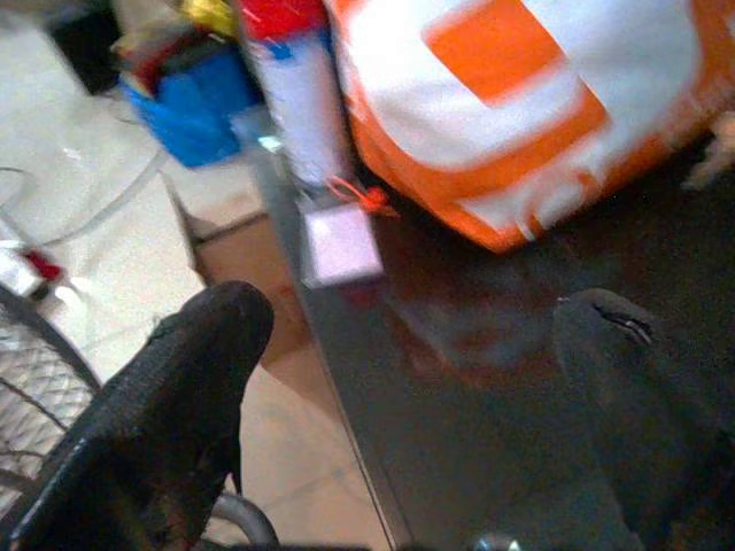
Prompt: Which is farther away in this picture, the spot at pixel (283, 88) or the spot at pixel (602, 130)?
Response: The spot at pixel (283, 88).

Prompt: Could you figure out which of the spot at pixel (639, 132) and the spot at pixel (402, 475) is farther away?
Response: The spot at pixel (639, 132).

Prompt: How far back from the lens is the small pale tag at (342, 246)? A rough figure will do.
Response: 0.37 m.

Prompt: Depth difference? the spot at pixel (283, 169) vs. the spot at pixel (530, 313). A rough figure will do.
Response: 0.14 m.

